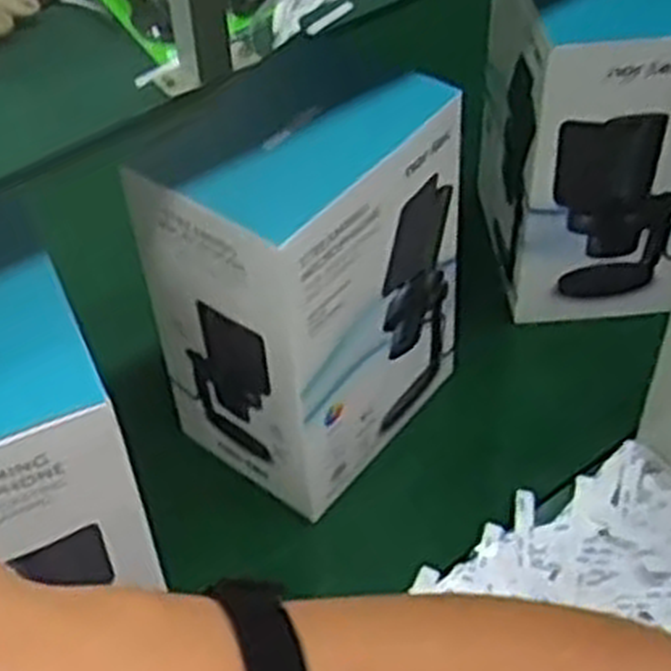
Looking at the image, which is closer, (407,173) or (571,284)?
(407,173)

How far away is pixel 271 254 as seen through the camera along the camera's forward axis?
1.656 feet

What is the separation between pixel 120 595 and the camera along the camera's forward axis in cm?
33.5

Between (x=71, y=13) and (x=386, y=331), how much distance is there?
0.648 meters

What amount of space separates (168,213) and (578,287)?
1.110ft

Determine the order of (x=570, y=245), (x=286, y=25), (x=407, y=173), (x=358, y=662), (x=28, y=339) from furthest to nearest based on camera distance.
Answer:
1. (x=286, y=25)
2. (x=570, y=245)
3. (x=407, y=173)
4. (x=28, y=339)
5. (x=358, y=662)

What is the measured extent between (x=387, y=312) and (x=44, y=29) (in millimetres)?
630

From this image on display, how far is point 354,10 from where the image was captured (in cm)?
107.3

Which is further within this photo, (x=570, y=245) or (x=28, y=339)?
(x=570, y=245)

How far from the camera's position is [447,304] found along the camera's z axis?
671mm

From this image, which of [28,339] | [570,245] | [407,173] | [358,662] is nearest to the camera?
[358,662]

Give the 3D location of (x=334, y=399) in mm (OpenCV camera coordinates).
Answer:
(-1, 37, 622)

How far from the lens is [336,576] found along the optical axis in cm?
78.6

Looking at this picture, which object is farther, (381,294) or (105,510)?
(381,294)

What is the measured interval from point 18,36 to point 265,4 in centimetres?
25.6

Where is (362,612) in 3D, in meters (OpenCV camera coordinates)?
(0.009, 0.096, 0.378)

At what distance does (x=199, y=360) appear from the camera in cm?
62.4

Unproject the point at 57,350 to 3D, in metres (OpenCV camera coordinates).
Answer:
(-0.117, 0.006, 0.445)

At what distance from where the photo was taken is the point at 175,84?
971mm

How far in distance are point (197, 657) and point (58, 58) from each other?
0.813m

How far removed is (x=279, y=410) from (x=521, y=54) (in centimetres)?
26.9

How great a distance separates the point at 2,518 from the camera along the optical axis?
44.8 centimetres

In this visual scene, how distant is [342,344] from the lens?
590 mm
